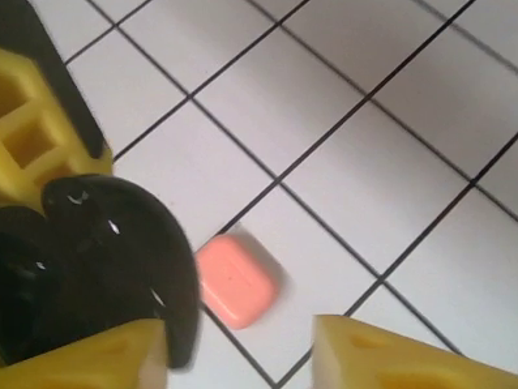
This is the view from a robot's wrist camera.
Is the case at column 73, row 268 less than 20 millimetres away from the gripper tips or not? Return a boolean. False
